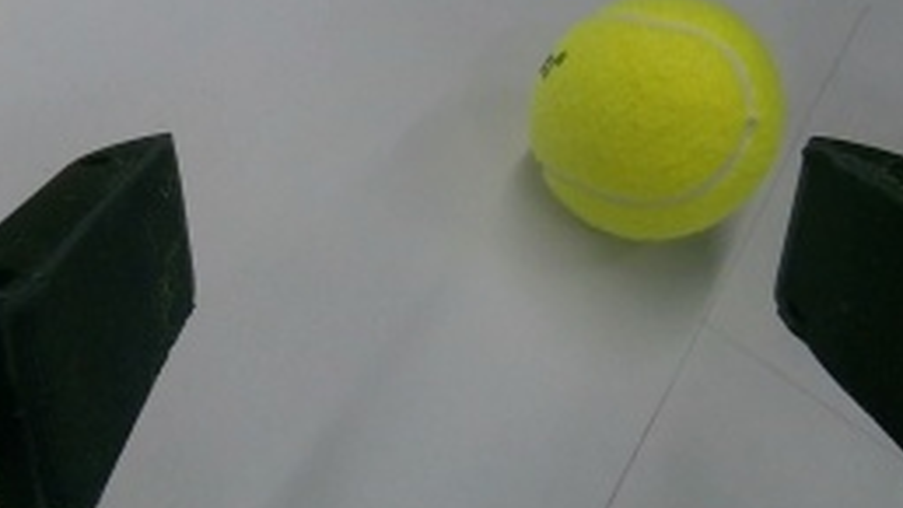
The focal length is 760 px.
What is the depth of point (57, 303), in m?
0.07
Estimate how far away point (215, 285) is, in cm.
19.5
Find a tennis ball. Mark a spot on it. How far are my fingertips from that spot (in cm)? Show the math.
Where the fingertips would meet: at (470, 212), depth ~ 10.8 cm
Tennis ball: at (656, 110), depth ~ 18.0 cm
Forward = object depth - fingertip depth = 18.0 - 10.8 = 7.2 cm
Right of the fingertips ~ 4.7 cm
Down from the fingertips ~ -2.7 cm
Total distance = sqrt(forward**2 + right**2 + down**2) = sqrt(7.2**2 + 4.7**2 + (-2.7)**2) = 9.0 cm
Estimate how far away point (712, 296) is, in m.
0.23
